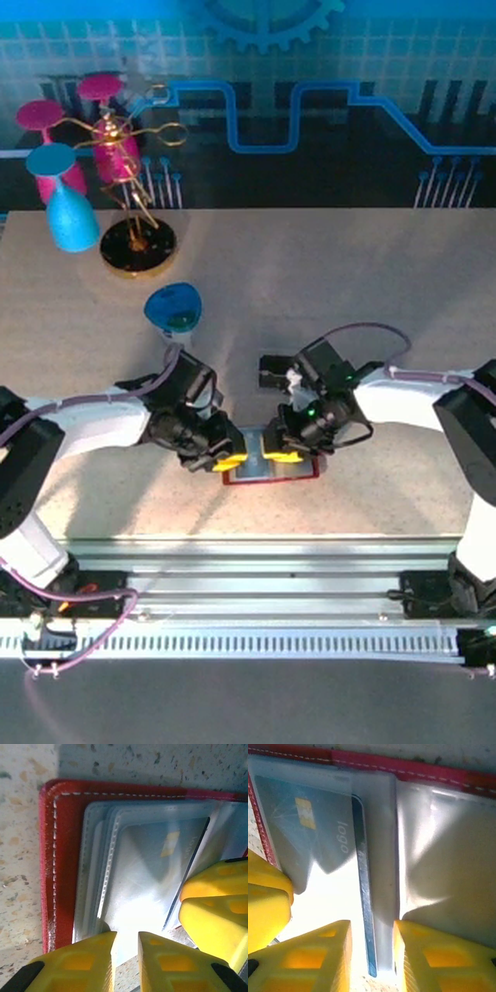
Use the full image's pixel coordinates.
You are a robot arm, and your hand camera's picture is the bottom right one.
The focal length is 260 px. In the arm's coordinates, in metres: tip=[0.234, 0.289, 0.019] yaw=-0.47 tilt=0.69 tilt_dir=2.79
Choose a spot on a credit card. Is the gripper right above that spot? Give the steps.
Credit card: pixel (310, 828)
Where the gripper would land: (381, 924)
Offset right in the image ~ -0.030 m
Offset up in the image ~ 0.032 m
Image right, in the arm's axes = (cos(yaw), sin(yaw)) = (cos(-0.47), sin(-0.47)) = (0.892, -0.453)
Image up, in the arm's axes = (-sin(yaw), cos(yaw)) = (0.453, 0.892)
Move = offset right * image right + offset up * image up = -0.030 * (0.892, -0.453) + 0.032 * (0.453, 0.892) = (-0.012, 0.042) m
Goal = tip + move = (0.234, 0.289) + (-0.012, 0.042) = (0.222, 0.331) m
Length of the move = sqrt((-0.012)**2 + 0.042**2) = 0.044 m
Lined up (within 0.02 m)? 0.044 >= 0.02, so no
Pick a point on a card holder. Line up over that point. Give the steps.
Card holder: pixel (421, 772)
Where the gripper would land: (381, 924)
Offset right in the image ~ 0.009 m
Offset up in the image ~ 0.059 m
Image right, in the arm's axes = (cos(yaw), sin(yaw)) = (cos(-0.47), sin(-0.47)) = (0.892, -0.453)
Image up, in the arm's axes = (-sin(yaw), cos(yaw)) = (0.453, 0.892)
Move = offset right * image right + offset up * image up = 0.009 * (0.892, -0.453) + 0.059 * (0.453, 0.892) = (0.035, 0.049) m
Goal = tip + move = (0.234, 0.289) + (0.035, 0.049) = (0.269, 0.338) m
Length of the move = sqrt(0.035**2 + 0.049**2) = 0.060 m
Already lined up (within 0.02 m)? 0.060 >= 0.02, so no
